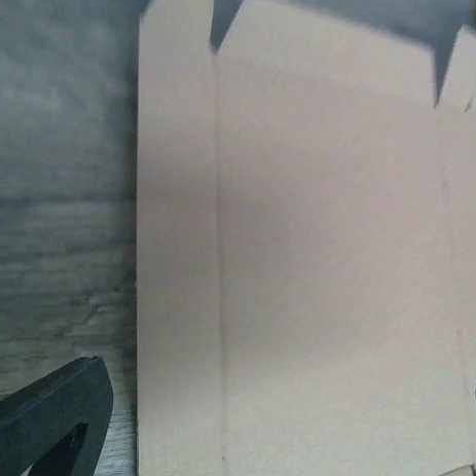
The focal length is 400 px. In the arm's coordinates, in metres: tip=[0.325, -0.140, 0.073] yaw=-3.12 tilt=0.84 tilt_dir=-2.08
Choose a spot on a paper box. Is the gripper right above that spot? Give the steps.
Paper box: at (348, 236)
Where the gripper would land: (206, 366)
Gap right in the image: about 0.068 m
Gap up in the image: about 0.059 m
Image right, in the arm's axes = (cos(yaw), sin(yaw)) = (cos(-3.12), sin(-3.12)) = (-1.000, -0.022)
Image up, in the arm's axes = (-sin(yaw), cos(yaw)) = (0.022, -1.000)
Move = gap right * image right + gap up * image up = 0.068 * (-1.000, -0.022) + 0.059 * (0.022, -1.000) = (-0.067, -0.060) m
New position = tip + move = (0.325, -0.140) + (-0.067, -0.060) = (0.258, -0.200) m
Distance to move = sqrt((-0.067)^2 + (-0.060)^2) = 0.090 m
Lined up (within 0.02 m)? 0.090 >= 0.02, so no
